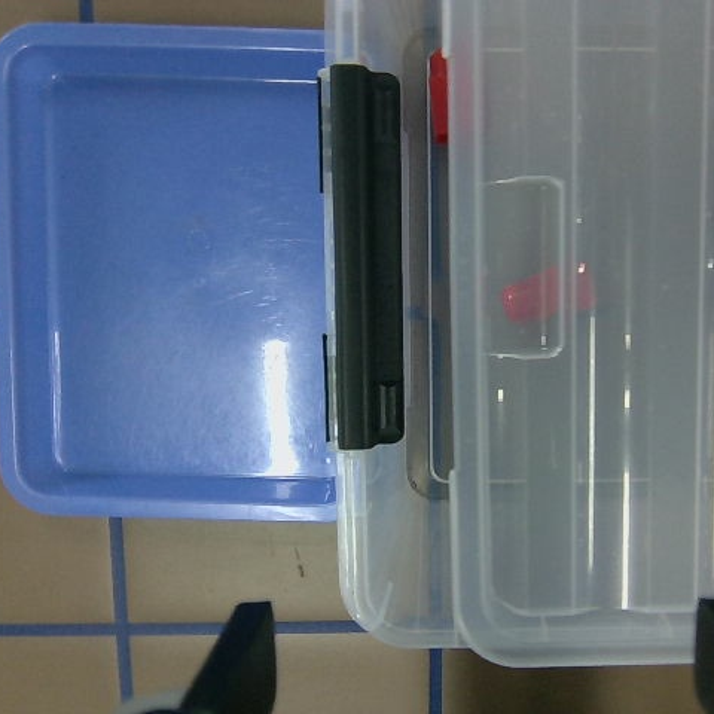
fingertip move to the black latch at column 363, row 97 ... Left: 45 mm, up: 161 mm, forward: 172 mm
